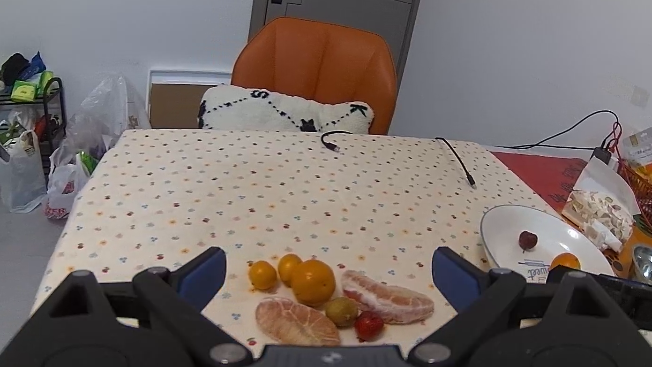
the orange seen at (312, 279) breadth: 3.7 cm
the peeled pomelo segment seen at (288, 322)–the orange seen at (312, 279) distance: 4.1 cm
